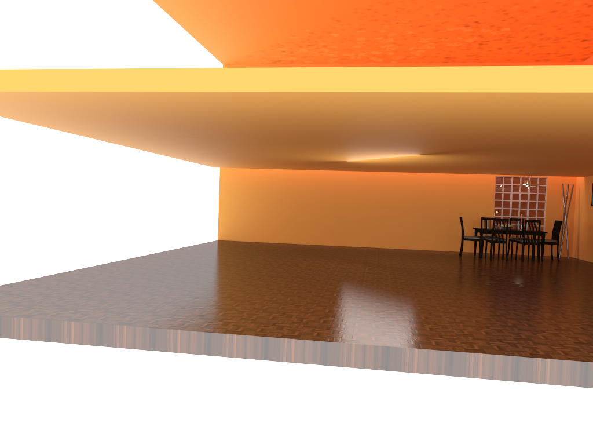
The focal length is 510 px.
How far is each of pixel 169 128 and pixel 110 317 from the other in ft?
7.78

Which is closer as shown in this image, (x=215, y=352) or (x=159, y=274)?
(x=215, y=352)

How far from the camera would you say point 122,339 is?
3.80 metres

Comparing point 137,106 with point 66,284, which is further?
point 66,284

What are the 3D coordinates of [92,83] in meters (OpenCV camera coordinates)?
(-1.50, -1.02, 3.77)

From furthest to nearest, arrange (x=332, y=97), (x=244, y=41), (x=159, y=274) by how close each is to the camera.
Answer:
(x=244, y=41) → (x=159, y=274) → (x=332, y=97)

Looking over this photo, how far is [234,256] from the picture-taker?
346 inches

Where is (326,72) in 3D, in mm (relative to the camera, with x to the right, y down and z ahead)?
(207, -1024, 3499)

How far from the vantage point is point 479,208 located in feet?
37.5

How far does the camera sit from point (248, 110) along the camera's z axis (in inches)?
170

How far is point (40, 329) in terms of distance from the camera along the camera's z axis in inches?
153

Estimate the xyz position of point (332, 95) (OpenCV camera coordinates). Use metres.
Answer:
(0.26, -0.89, 3.62)

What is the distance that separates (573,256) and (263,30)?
803 cm

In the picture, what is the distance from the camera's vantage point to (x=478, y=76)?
3345 mm

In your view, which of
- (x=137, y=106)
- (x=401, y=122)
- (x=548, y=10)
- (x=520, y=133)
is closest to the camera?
(x=137, y=106)

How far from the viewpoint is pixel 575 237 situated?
434 inches

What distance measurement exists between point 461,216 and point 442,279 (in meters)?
4.98

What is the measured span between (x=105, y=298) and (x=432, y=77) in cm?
346

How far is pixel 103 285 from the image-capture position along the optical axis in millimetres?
5496

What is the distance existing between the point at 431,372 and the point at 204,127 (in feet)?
11.1

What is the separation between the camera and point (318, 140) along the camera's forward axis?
20.2 ft

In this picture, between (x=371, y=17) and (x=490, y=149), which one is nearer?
(x=490, y=149)

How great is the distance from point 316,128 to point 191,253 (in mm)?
4659
